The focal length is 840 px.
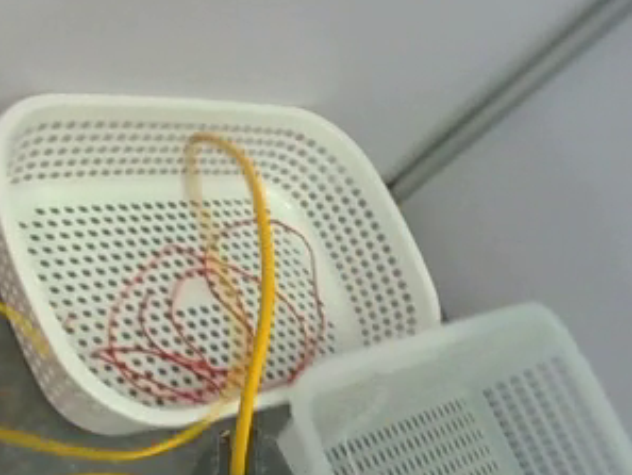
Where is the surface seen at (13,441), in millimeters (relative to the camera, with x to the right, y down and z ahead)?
(-188, 126, 495)

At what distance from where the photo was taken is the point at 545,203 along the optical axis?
2.720ft

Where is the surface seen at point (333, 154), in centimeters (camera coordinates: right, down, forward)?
(1.4, -7.0, 74.4)

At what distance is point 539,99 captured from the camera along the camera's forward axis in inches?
32.69

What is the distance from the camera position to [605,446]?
28.63 inches

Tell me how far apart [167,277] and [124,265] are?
3.6 centimetres

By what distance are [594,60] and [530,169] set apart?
0.364 ft

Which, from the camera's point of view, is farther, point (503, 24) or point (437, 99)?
point (437, 99)

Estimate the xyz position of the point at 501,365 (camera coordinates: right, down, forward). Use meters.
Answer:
(0.169, 0.118, 0.770)

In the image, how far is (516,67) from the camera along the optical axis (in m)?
0.830

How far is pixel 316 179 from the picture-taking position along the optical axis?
75.6cm

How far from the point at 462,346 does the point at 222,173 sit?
0.249 meters

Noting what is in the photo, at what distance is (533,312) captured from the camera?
735mm

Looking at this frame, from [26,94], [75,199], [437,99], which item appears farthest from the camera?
[437,99]

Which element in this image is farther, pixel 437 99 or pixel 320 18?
pixel 437 99

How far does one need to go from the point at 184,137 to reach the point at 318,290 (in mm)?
182

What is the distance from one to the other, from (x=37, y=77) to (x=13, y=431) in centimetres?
22.5

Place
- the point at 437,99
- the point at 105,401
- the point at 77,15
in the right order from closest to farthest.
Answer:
the point at 105,401 → the point at 77,15 → the point at 437,99

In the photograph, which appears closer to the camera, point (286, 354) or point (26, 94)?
point (26, 94)

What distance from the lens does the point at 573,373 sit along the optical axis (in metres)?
0.744

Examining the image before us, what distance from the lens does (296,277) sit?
732 mm

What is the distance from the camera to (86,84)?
566 millimetres

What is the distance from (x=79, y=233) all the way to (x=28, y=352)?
12.6 cm
